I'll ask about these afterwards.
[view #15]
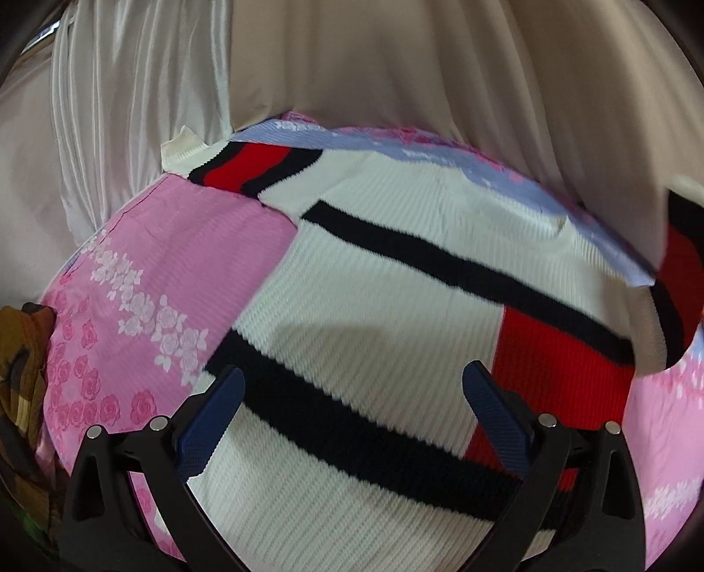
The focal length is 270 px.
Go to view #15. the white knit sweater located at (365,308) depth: 9.8 inches
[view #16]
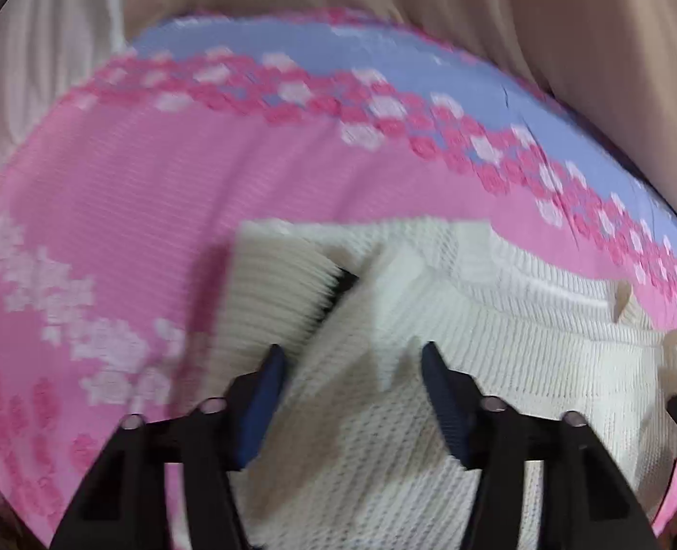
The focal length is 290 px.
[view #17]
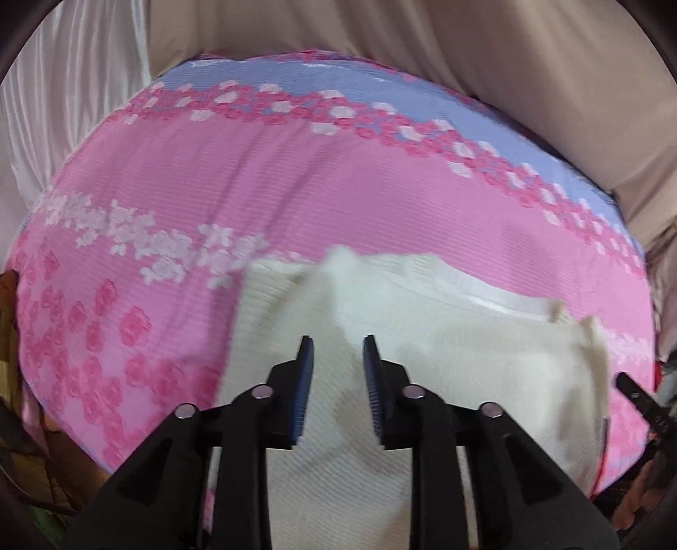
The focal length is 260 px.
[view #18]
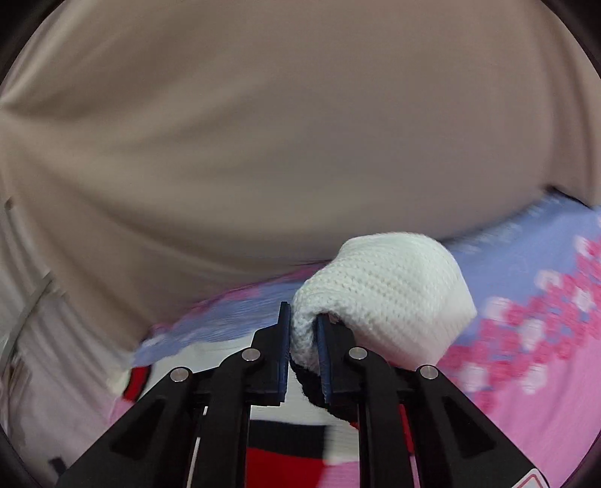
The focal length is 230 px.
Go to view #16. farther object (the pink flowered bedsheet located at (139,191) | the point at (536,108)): the point at (536,108)
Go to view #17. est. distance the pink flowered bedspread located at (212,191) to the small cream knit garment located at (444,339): 10.3 inches
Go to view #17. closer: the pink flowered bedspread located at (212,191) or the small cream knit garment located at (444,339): the small cream knit garment
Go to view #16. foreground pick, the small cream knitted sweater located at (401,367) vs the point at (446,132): the small cream knitted sweater located at (401,367)
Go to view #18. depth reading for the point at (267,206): 13.5 inches
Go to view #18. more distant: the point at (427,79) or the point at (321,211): the point at (321,211)
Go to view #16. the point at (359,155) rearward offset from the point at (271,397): 5.0 inches
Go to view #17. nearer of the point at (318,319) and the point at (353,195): the point at (318,319)
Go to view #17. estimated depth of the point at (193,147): 10.6 inches
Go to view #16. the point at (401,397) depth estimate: 4.8 inches
